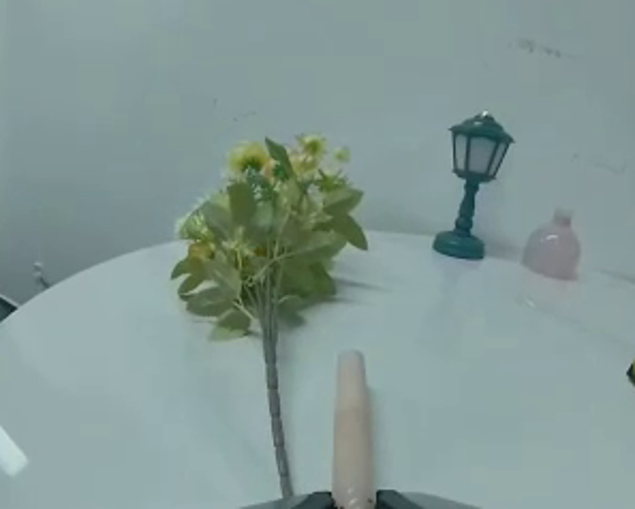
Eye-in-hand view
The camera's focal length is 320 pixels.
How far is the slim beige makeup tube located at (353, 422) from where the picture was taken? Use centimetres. ~12.1 cm.
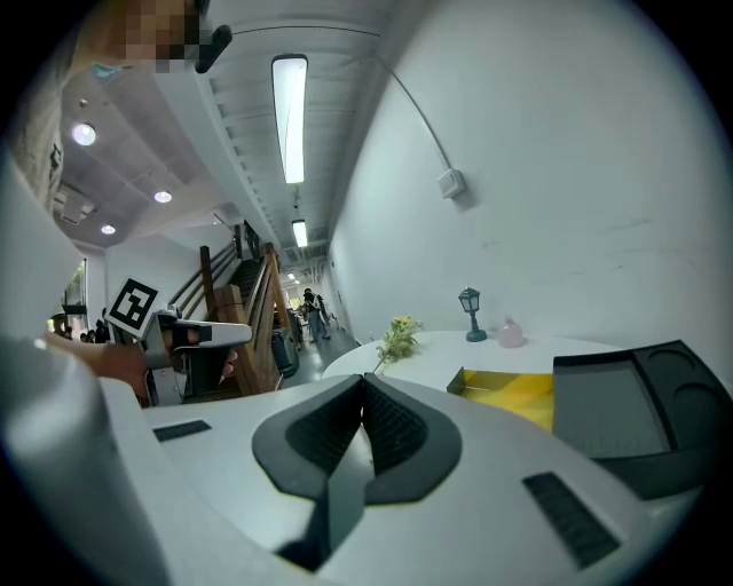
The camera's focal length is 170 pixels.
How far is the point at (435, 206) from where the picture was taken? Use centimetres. ~71.2 cm.
